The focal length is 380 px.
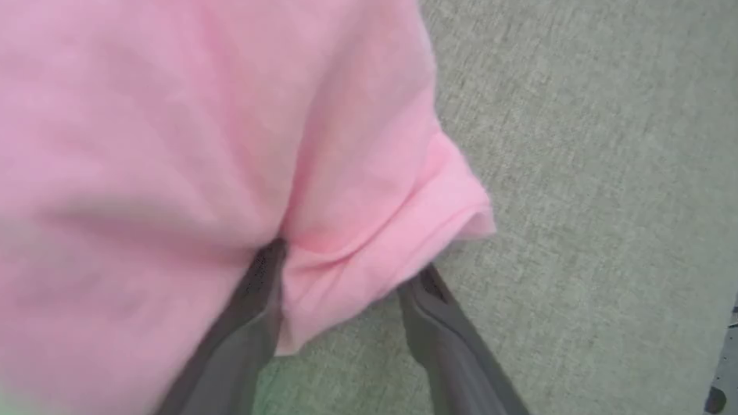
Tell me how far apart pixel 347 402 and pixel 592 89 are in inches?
4.47

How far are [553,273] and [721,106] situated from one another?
0.279 feet

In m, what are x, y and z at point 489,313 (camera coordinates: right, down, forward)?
(0.033, 0.029, 0.107)

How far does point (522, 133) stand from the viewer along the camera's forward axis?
114 mm

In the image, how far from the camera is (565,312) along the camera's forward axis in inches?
4.41

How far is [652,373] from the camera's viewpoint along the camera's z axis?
11.8 cm

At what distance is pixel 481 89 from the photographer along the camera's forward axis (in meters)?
0.11

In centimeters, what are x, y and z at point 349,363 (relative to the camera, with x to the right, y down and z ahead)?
(-0.5, 4.0, 9.5)

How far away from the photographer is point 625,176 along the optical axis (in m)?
0.12

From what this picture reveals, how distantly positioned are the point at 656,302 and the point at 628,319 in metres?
0.01

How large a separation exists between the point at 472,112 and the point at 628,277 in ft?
0.22

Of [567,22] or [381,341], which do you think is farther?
[567,22]

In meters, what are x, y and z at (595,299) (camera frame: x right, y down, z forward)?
(0.065, 0.027, 0.115)

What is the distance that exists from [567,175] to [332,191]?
7.0cm

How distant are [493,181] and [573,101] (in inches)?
1.42

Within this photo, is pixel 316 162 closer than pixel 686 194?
Yes

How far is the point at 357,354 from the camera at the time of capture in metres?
0.10

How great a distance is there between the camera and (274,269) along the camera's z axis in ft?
0.29

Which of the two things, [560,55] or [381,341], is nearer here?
[381,341]

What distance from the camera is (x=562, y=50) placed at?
12.0 centimetres

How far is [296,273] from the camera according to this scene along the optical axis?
0.09 meters
